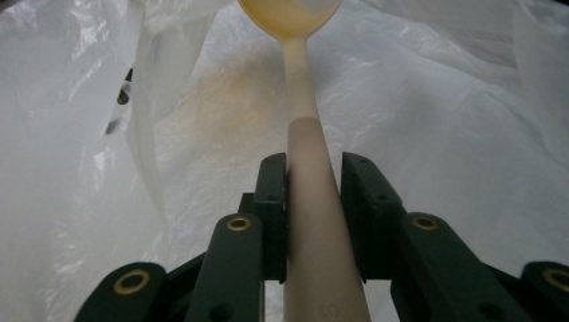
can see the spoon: 1.
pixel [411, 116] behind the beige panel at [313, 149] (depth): No beige panel in this image.
